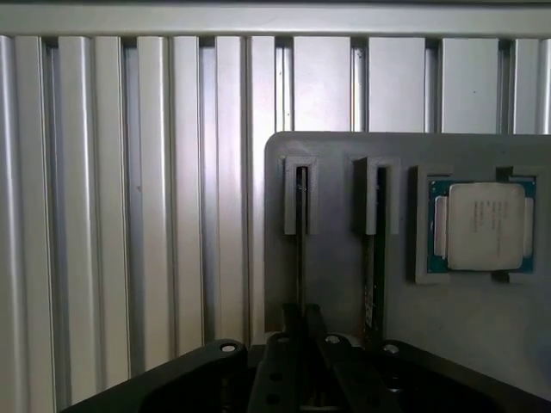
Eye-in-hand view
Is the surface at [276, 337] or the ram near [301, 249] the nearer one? It looks like the surface at [276, 337] is nearer.
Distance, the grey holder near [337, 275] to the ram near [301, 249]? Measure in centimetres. ~2.7 cm
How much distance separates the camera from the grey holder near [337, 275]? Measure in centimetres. 17.2 cm, roughly.
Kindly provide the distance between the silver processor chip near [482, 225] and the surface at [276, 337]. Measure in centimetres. Roughly 11.5 cm in a straight line.
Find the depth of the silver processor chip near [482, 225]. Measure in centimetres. Around 16.0 cm.
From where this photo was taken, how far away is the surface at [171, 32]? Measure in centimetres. Looks like 17.4 cm.
